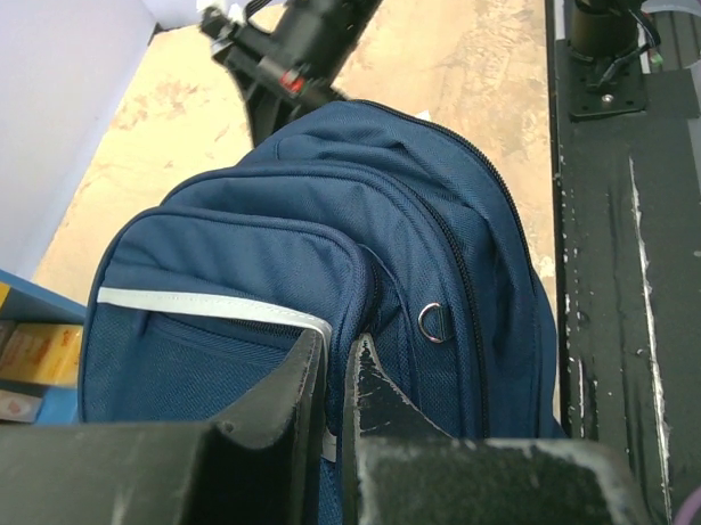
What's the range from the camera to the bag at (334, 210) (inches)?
It's roughly 7.3 inches from the lens.
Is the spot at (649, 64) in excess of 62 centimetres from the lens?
no
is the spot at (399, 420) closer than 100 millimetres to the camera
yes
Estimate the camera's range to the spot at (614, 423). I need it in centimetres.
Depth: 32.5 centimetres.
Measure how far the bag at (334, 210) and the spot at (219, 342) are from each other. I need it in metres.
Around 0.077 metres.
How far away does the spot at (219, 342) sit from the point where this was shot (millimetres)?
The depth is 195 millimetres.
